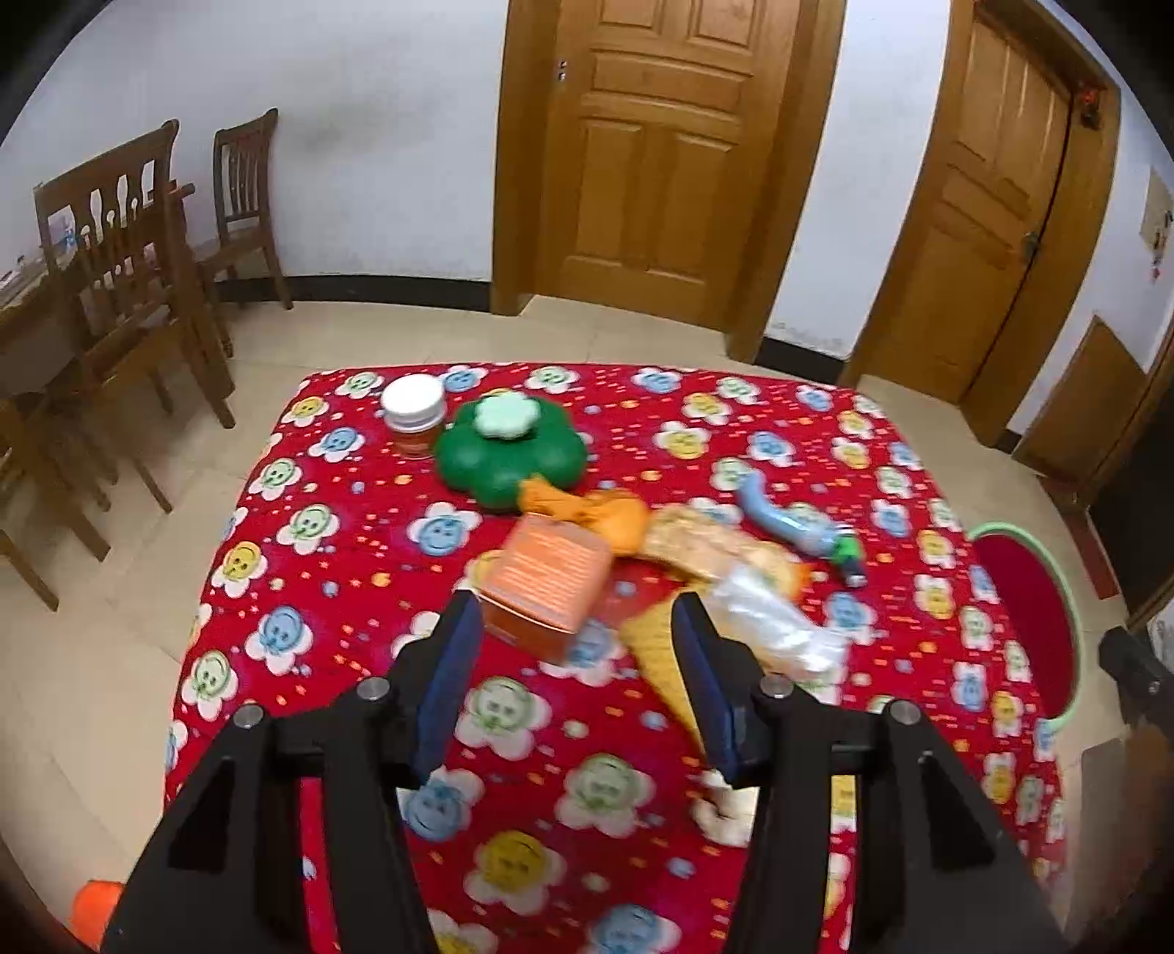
- Teleop here, how wide is the orange carton located at [540, 591] so I can set the jaws?
- 1.7 inches
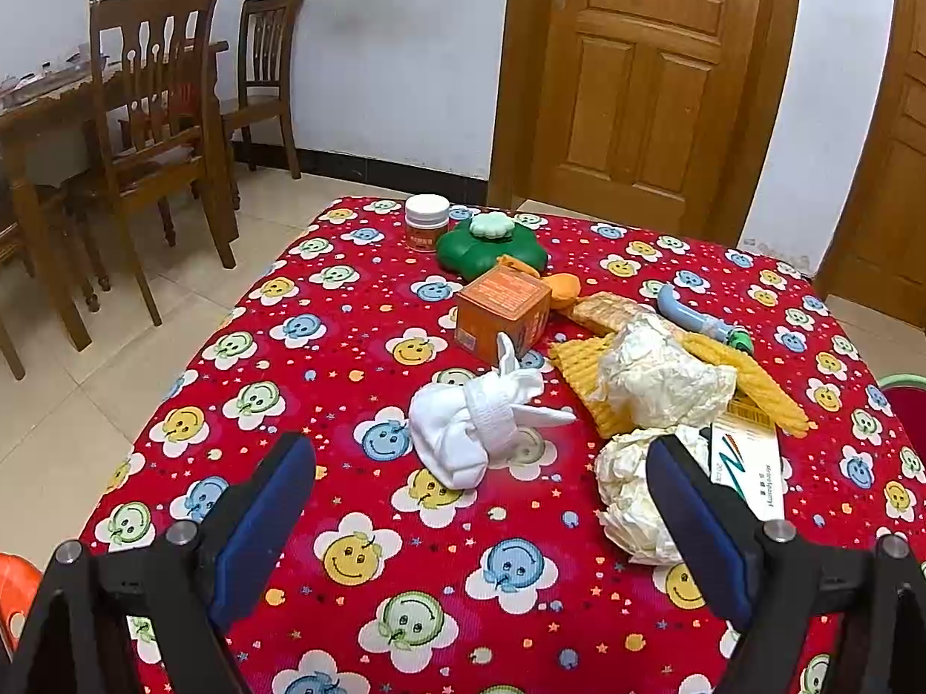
- Teleop here, how wide is the orange box located at [502, 302] so I can set the jaws?
- 2.3 inches
